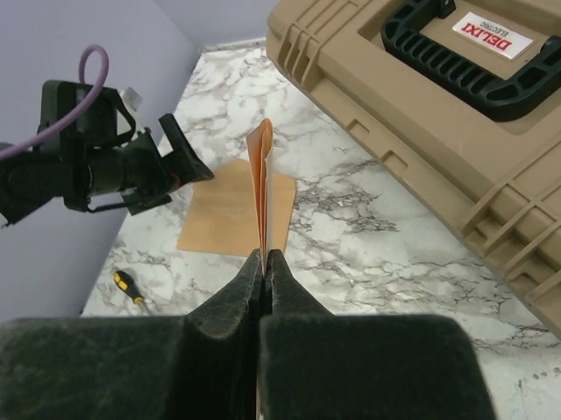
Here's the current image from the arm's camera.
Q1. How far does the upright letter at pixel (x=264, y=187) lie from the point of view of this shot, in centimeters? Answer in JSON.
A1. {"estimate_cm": 14.2}

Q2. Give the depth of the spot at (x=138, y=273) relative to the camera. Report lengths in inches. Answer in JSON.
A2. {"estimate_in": 25.5}

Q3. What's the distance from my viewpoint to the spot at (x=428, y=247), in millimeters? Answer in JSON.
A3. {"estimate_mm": 419}

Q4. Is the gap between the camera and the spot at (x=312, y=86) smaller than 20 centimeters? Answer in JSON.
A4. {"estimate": false}

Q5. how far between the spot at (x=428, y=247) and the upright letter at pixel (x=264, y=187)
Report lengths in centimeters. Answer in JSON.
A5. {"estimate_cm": 33.8}

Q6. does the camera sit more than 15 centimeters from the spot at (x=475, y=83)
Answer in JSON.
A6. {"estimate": true}

